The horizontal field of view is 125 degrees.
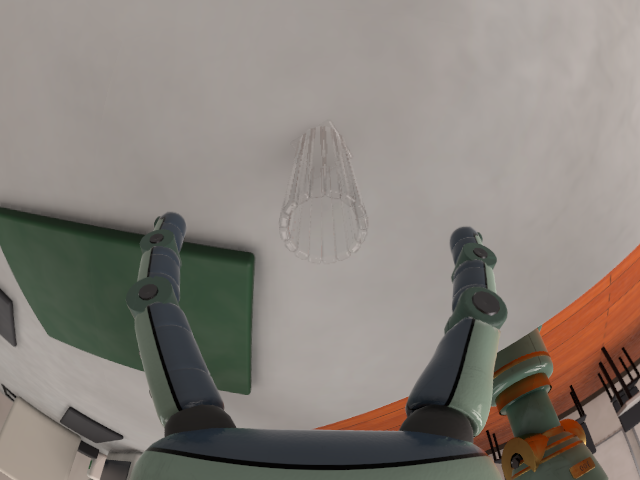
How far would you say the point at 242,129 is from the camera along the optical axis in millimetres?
151

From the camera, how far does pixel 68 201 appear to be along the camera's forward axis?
0.171 meters

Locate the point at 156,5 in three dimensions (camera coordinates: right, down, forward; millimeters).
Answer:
(-89, -128, 105)

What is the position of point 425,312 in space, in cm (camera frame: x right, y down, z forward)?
(9.0, 6.2, 23.4)

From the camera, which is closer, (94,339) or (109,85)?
(109,85)

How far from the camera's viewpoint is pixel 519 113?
139mm

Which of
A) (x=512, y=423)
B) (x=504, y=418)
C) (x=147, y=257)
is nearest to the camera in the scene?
(x=147, y=257)

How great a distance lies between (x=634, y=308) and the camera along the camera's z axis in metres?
1.580

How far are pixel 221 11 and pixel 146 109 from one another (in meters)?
0.071

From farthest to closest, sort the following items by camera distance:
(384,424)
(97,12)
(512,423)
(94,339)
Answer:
(384,424)
(512,423)
(94,339)
(97,12)

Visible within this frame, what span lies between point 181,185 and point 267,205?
0.188 ft

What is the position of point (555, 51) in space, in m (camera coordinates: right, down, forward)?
(0.146, -0.117, 0.113)

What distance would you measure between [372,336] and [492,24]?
0.254 m

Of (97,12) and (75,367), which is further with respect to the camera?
(75,367)

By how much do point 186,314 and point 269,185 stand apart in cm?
12.9

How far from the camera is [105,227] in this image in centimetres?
18.5

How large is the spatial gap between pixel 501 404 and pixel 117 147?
0.665 m

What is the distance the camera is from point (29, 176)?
0.156 metres

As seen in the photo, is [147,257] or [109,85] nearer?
[147,257]

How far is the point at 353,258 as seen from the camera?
0.658 feet

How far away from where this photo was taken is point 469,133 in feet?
0.491

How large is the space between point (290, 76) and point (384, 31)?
0.055 metres

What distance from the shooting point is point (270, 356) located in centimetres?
26.9
